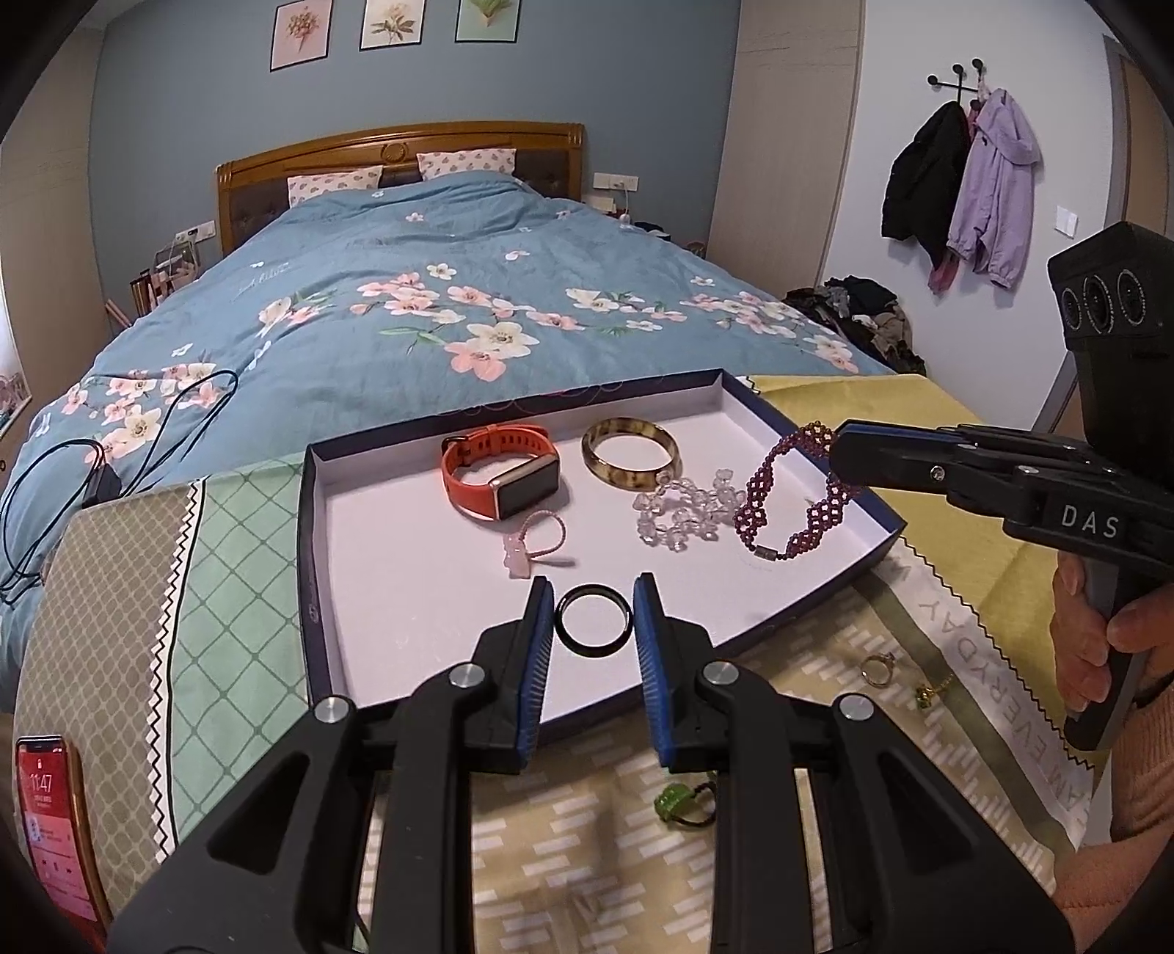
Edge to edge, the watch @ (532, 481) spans 6.2 cm.
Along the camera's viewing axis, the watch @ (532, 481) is 23.5 cm out.
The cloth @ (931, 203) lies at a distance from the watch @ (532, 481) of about 170.4 cm.
